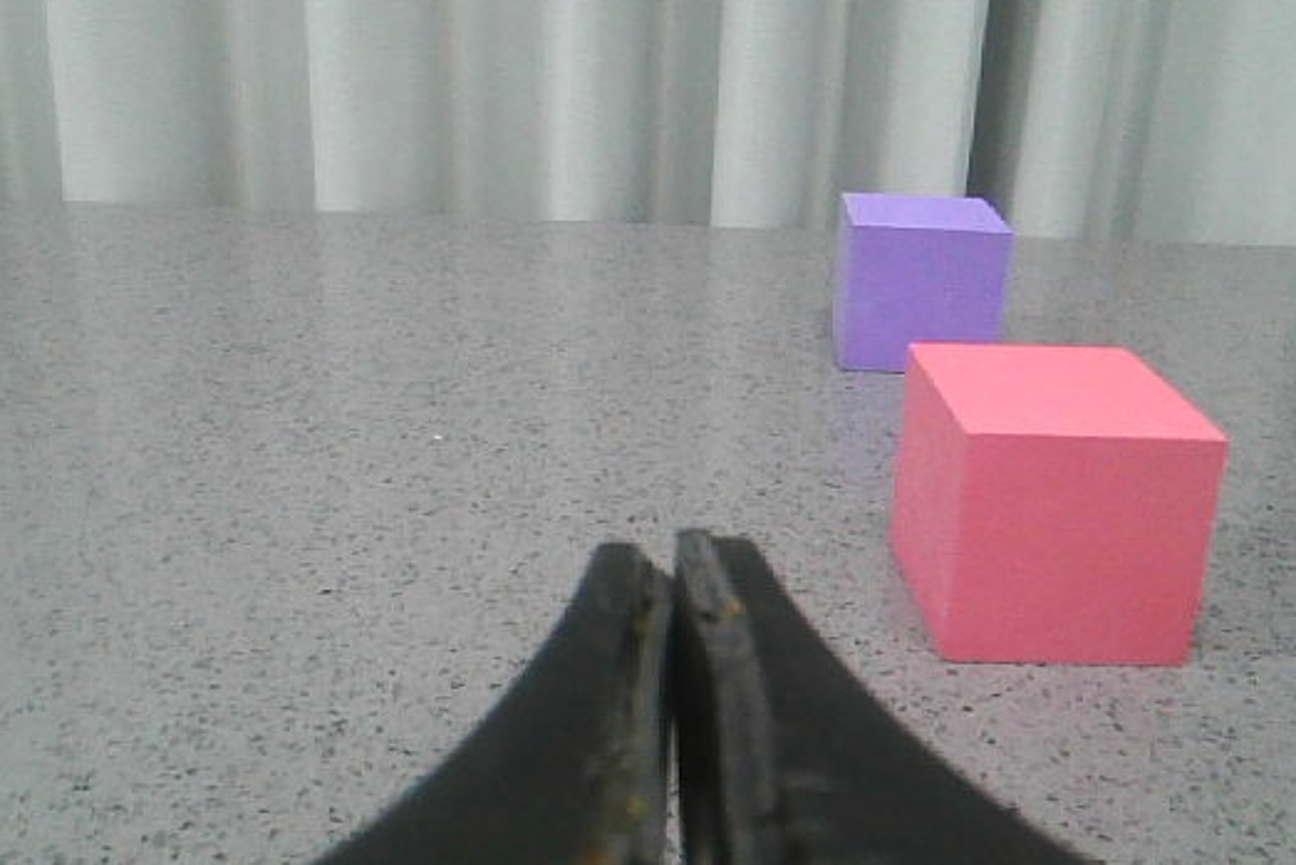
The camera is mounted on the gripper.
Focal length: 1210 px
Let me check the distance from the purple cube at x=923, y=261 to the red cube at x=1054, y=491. 19.9cm.
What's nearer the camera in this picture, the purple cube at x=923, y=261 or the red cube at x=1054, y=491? The red cube.
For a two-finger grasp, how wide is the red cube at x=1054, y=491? 7.9cm.
